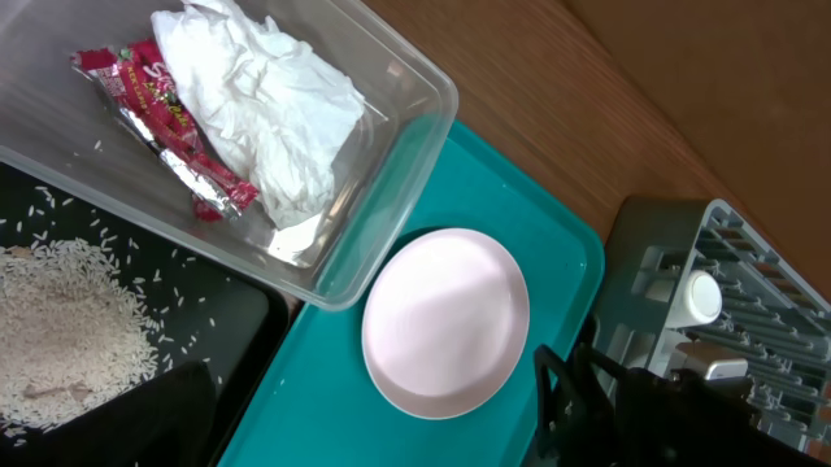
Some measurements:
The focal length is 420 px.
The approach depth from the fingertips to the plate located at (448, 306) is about twenty-eight centimetres.
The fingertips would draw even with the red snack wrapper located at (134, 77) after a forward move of twenty-two centimetres.
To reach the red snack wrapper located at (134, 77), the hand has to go left.
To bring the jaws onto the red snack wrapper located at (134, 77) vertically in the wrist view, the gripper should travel four centimetres up.
